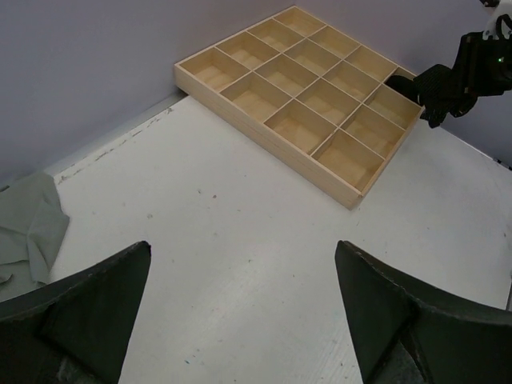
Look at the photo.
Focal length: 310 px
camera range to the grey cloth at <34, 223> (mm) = 433
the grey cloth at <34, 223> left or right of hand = left
